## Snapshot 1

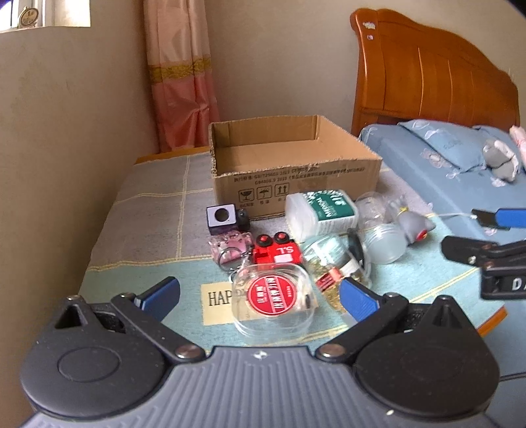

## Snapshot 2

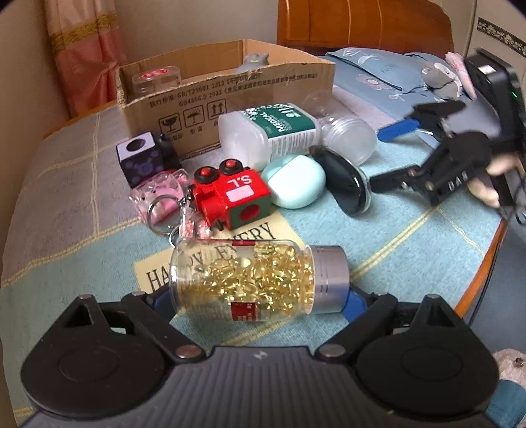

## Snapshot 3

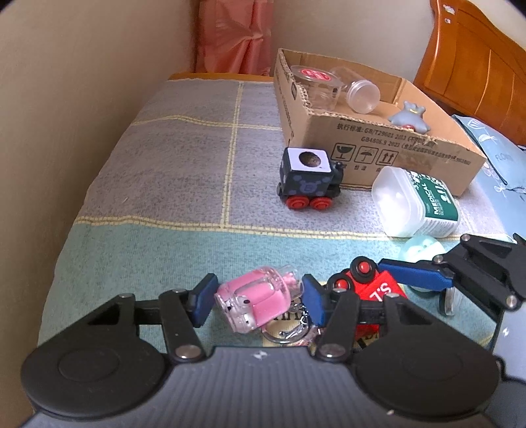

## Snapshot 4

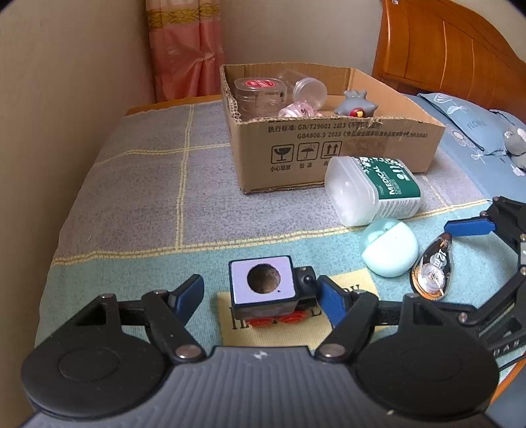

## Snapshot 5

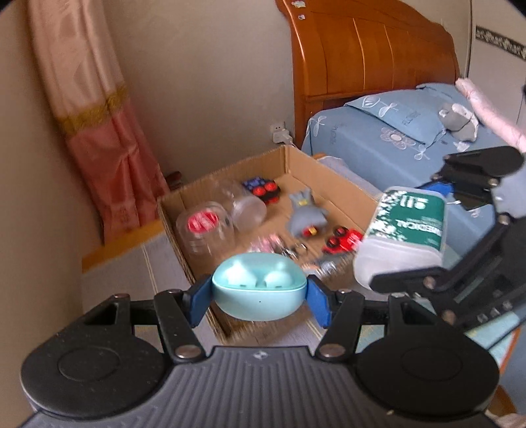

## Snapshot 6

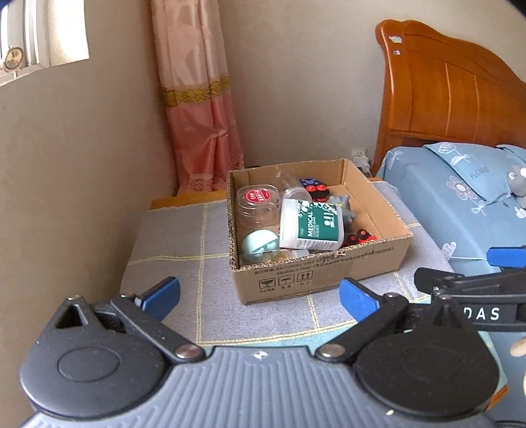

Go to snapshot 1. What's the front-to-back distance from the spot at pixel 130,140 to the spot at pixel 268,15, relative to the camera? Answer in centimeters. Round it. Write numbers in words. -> twenty-two centimetres
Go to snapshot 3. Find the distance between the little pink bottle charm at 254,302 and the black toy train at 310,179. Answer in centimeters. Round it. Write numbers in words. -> ten centimetres
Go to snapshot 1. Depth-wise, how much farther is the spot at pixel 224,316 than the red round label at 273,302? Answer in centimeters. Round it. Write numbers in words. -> three centimetres
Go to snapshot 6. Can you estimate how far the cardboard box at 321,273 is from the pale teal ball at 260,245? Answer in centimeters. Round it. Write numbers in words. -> ten centimetres
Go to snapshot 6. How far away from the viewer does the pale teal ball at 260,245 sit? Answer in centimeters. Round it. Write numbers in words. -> thirty-five centimetres
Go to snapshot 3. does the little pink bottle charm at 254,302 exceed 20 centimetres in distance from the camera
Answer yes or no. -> no
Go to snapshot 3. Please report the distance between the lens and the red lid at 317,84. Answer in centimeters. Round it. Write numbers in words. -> twenty-eight centimetres
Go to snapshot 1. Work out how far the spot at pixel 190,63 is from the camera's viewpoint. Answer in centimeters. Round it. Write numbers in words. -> sixty-six centimetres
